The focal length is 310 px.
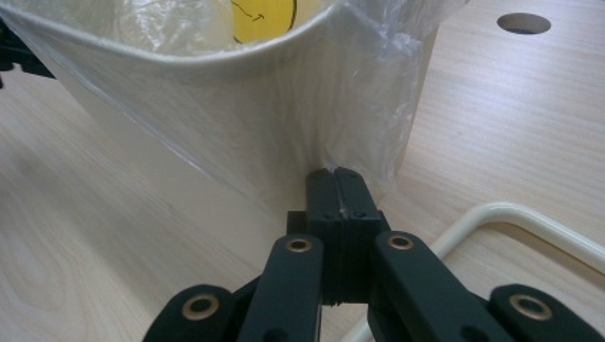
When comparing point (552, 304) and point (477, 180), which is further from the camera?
point (477, 180)

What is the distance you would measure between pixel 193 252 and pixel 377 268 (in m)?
0.157

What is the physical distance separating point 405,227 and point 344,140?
9.5cm

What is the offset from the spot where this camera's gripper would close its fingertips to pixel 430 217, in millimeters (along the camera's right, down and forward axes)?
(72, 23, 82)

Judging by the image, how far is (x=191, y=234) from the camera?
8.16 inches

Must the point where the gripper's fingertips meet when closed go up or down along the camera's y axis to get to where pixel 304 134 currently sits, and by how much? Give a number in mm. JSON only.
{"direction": "up", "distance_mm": 19}

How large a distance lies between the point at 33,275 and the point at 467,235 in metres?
0.275

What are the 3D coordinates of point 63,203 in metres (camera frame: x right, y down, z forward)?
(-0.186, 0.025, 0.240)

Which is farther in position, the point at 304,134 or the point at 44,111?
the point at 44,111

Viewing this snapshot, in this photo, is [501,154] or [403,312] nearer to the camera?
[403,312]

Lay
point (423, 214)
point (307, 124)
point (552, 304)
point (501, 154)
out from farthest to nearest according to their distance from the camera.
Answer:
point (501, 154), point (423, 214), point (307, 124), point (552, 304)

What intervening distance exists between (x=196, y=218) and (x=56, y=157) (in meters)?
0.166

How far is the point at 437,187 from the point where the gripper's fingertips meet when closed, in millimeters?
126

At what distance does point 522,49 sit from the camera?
29.8 cm

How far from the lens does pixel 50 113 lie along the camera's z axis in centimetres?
32.3

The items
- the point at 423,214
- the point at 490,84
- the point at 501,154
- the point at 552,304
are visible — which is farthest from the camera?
the point at 490,84

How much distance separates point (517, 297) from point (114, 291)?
207 mm

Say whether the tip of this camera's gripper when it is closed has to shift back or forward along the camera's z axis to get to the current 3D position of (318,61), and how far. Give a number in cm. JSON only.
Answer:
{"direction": "back", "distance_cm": 2.8}

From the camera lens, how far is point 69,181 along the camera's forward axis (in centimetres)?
25.4

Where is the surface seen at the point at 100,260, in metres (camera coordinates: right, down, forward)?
(-0.133, 0.059, 0.203)

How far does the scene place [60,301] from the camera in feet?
0.614

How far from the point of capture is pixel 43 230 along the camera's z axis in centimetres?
22.4

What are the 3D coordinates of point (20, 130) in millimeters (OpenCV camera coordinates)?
(-283, -41, 309)

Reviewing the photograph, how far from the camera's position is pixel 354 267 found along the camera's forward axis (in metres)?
0.081

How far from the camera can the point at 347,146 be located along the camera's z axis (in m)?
0.128

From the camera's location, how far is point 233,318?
0.056 meters

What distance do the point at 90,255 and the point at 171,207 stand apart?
0.194ft
